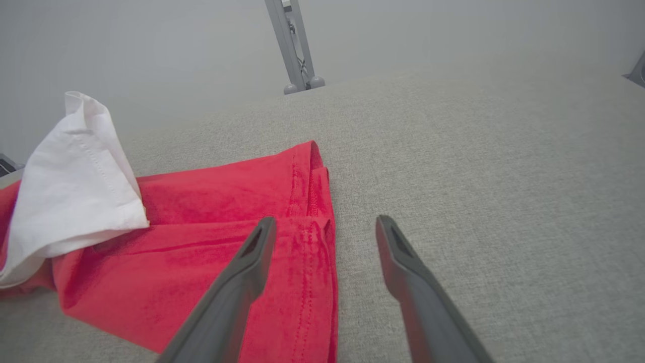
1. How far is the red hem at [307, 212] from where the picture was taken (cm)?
16.8 centimetres, roughly.
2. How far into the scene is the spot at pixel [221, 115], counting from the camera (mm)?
Roughly 348 millimetres from the viewpoint.
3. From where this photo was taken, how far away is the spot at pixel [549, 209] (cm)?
15.3 centimetres from the camera.
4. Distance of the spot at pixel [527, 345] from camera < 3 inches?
no
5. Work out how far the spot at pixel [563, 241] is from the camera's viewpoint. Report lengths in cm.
It's roughly 13.9 centimetres from the lens.
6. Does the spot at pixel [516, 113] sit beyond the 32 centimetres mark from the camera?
no
